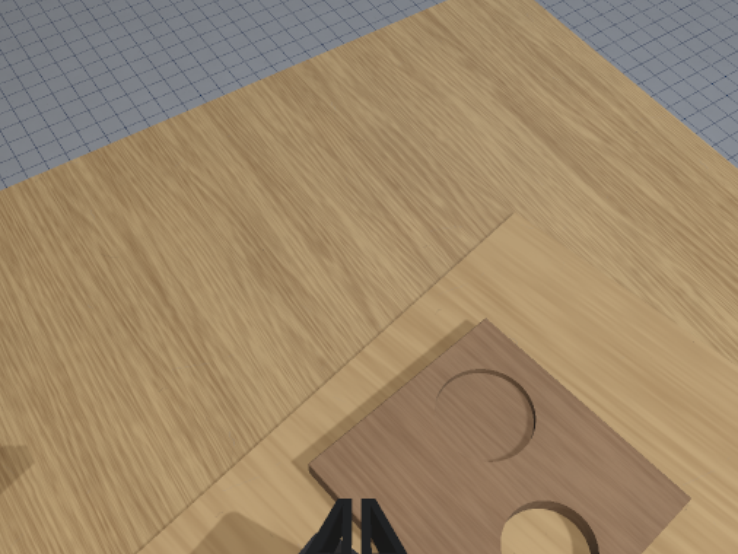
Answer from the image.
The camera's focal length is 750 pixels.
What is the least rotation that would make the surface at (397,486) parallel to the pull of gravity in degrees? approx. 90 deg
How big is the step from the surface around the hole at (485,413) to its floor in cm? approx. 0.5 centimeters
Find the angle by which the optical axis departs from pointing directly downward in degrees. approx. 35 deg
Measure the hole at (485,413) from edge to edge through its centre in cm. approx. 5.1 centimeters
